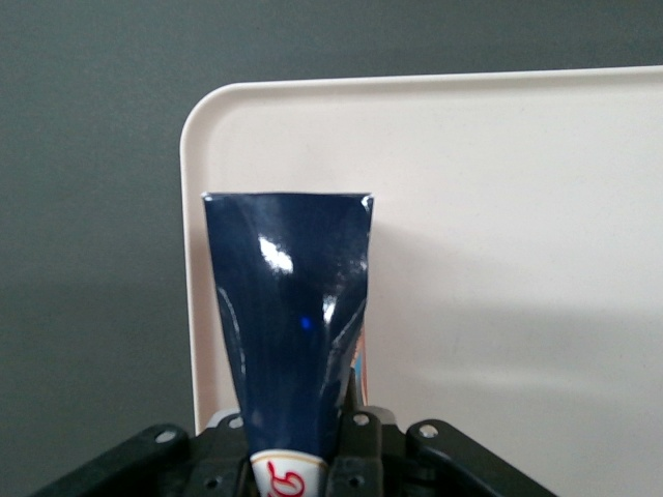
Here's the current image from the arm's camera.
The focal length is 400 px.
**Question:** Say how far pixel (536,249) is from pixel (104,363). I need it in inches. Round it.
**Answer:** ~10 inches

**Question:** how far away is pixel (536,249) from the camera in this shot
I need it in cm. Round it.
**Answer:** ~21 centimeters

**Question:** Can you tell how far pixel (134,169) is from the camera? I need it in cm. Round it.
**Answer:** ~22 centimeters

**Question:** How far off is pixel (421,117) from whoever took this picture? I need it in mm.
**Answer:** ~209 millimeters

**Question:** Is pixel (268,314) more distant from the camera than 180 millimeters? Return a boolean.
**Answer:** false

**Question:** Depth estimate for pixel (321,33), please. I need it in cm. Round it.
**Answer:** ~21 centimeters

